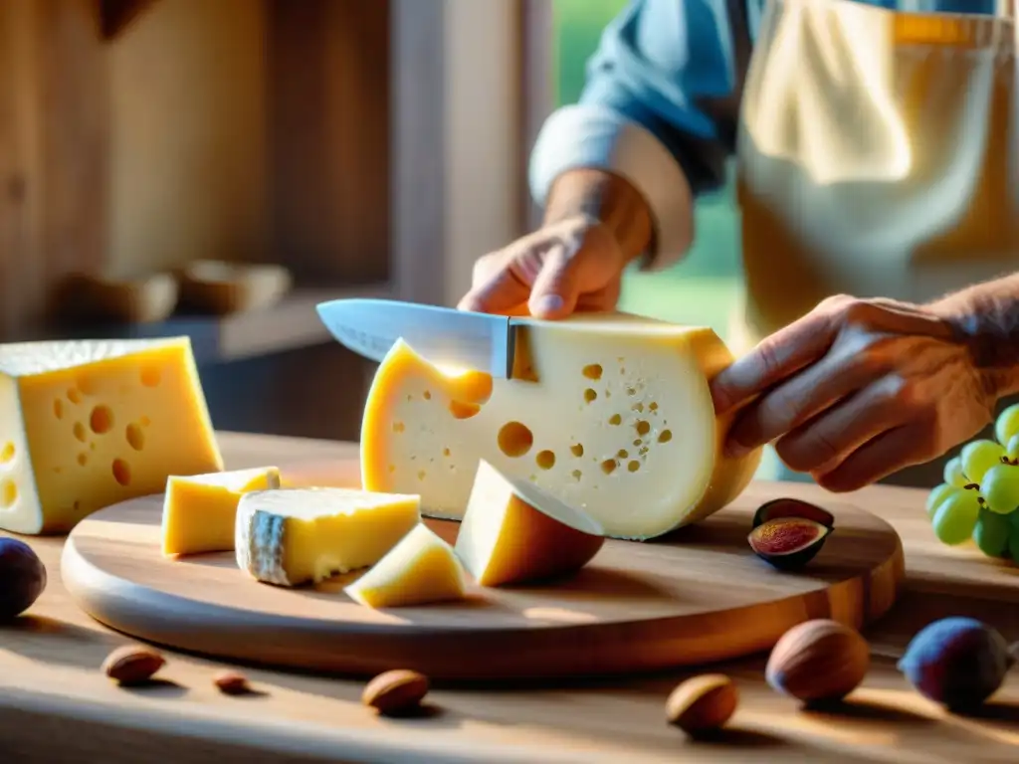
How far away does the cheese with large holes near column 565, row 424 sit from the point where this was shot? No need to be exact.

Approx. 1.3m

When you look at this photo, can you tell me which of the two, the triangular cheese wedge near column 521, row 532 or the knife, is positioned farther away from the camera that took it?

The knife

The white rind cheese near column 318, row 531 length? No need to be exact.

Approx. 0.1m

